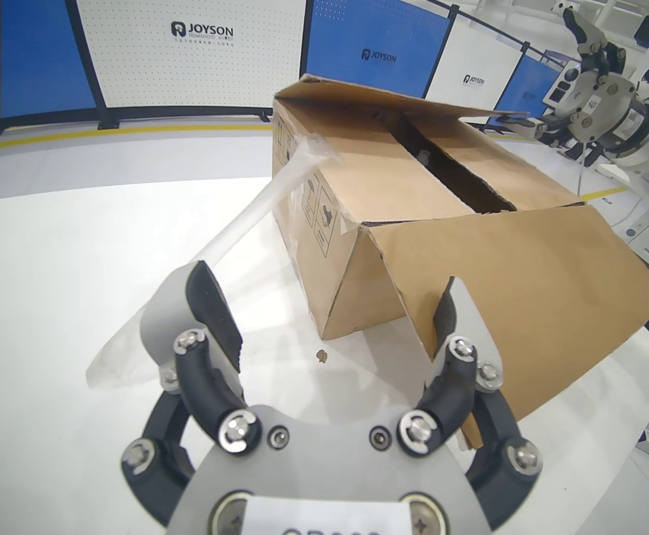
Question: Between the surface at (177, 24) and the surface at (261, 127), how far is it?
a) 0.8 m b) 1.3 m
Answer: a

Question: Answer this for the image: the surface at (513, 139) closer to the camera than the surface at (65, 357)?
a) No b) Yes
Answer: a

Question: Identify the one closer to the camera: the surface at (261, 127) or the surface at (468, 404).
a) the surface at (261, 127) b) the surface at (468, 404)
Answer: b

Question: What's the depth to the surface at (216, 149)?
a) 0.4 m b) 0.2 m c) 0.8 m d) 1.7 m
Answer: d

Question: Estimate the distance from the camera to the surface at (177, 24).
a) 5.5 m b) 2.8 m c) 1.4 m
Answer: c

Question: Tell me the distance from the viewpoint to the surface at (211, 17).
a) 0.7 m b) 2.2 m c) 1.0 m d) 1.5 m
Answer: d

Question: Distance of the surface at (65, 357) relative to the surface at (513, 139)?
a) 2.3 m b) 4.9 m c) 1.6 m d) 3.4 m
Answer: b

